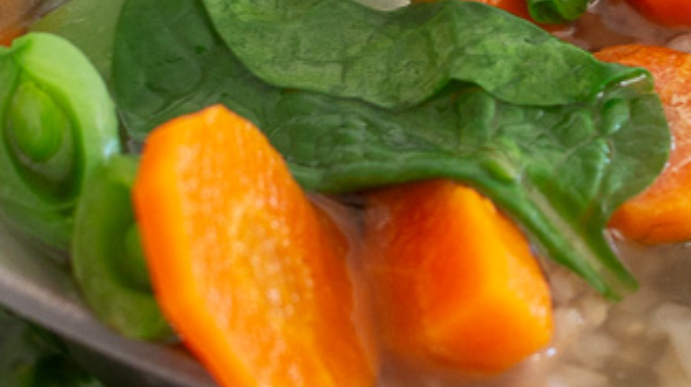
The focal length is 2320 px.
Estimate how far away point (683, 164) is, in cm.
18.5
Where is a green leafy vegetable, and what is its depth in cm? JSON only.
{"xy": [396, 95], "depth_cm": 18.5}
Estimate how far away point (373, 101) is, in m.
0.185
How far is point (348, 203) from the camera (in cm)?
18.5
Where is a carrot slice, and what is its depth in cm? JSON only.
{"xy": [252, 277], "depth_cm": 17.3}
